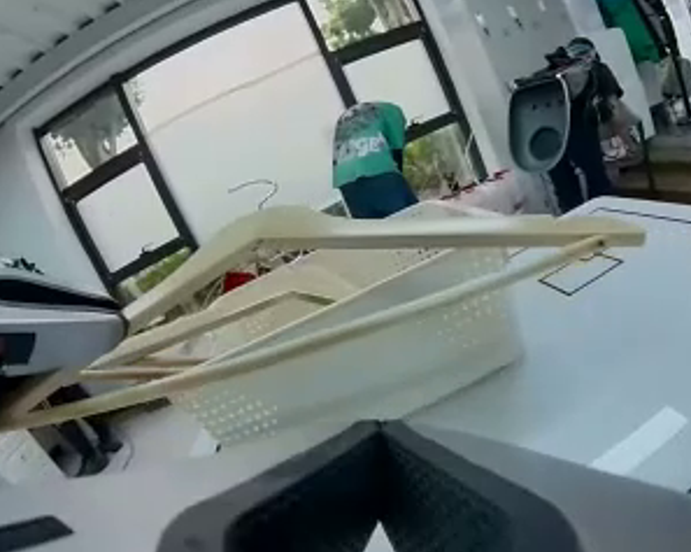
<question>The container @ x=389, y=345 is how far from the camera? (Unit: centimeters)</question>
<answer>Roughly 30.1 cm.</answer>
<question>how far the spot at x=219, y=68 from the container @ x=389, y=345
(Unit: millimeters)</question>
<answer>Roughly 3142 mm.</answer>
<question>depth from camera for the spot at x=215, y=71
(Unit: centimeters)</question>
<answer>Roughly 263.4 cm.</answer>
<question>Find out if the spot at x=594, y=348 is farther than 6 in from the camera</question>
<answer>Yes.</answer>
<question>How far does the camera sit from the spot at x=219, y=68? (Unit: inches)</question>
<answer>Roughly 103.6 in.</answer>
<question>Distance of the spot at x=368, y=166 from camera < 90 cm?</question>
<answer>No.</answer>
